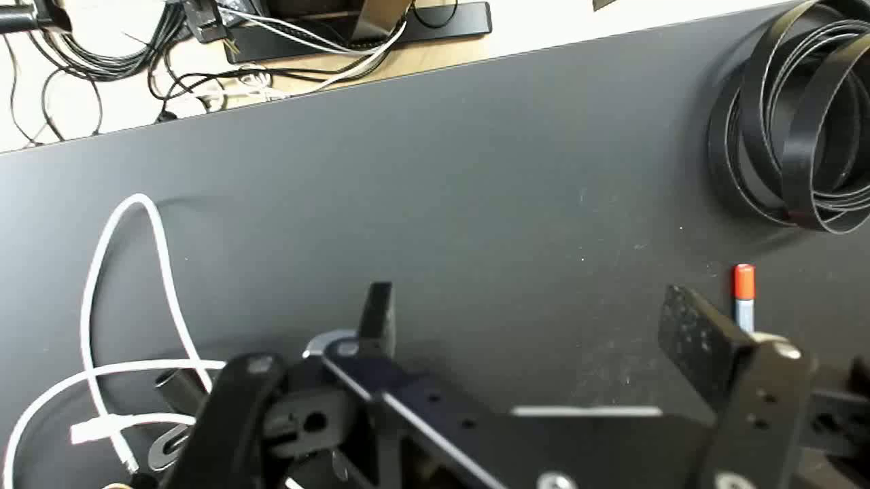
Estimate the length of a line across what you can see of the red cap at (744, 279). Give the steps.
Physical size ~ 4.1 cm
Edge pixels: (744, 264), (744, 299)
Size in pixels = 299 - 264 = 35 px
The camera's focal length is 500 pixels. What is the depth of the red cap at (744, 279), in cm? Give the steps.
Depth = focal length * physical size / size in pixels = 500 * 4.1 / 35 = 58.6 cm
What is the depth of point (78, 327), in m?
0.417
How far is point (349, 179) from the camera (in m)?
0.451
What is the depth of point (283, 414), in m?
0.105
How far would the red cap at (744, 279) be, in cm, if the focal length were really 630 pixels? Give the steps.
Depth = focal length * physical size / size in pixels = 630 * 4.1 / 35 = 73.8 cm
